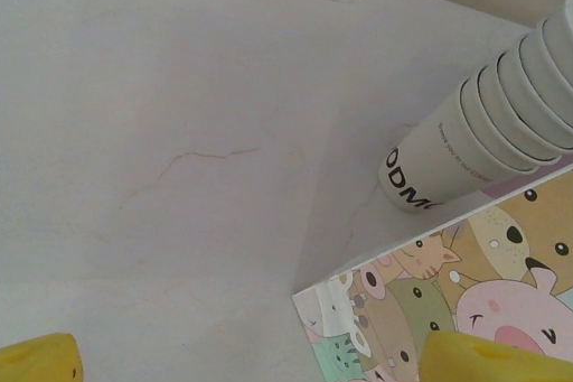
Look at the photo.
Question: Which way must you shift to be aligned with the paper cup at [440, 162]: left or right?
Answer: right

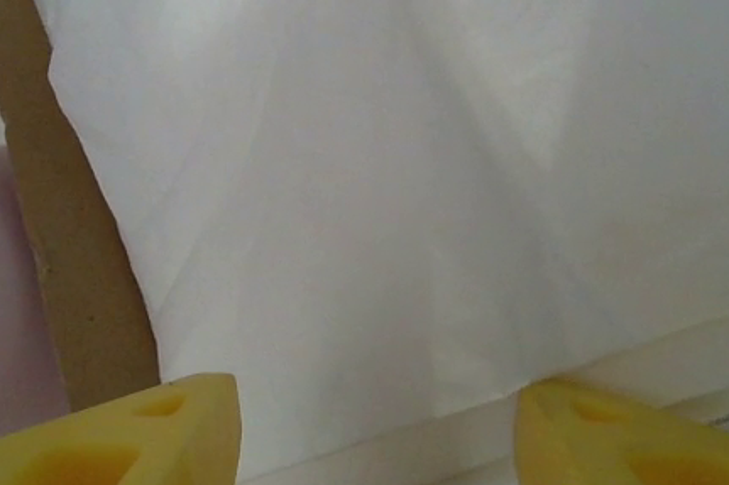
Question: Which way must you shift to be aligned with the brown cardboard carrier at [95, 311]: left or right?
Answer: left

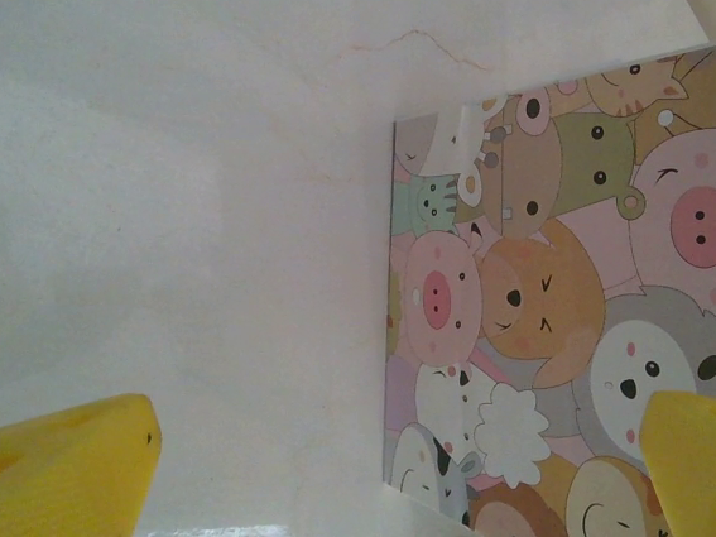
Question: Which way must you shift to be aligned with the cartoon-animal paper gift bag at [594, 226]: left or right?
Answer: right

